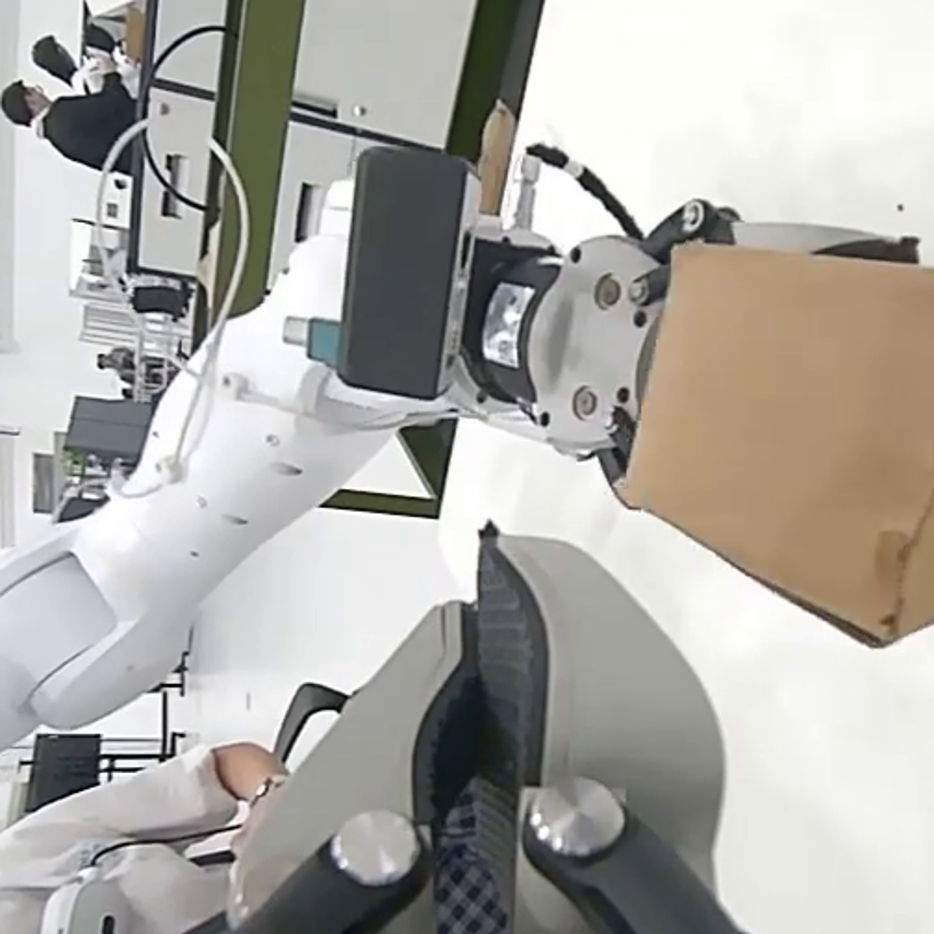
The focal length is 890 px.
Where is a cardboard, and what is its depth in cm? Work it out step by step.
Location: (845, 429)
Edges: (784, 594), (900, 265)
Size in the image = √((900 - 784)² + (594 - 265)²) = 349 px
True size ≈ 7.8 cm
Distance from the camera = focal length · true size / size in the image = 890 · 7.8 / 349 = 19.9 cm
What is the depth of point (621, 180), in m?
0.493
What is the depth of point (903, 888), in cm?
30.9
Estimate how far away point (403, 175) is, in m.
0.238
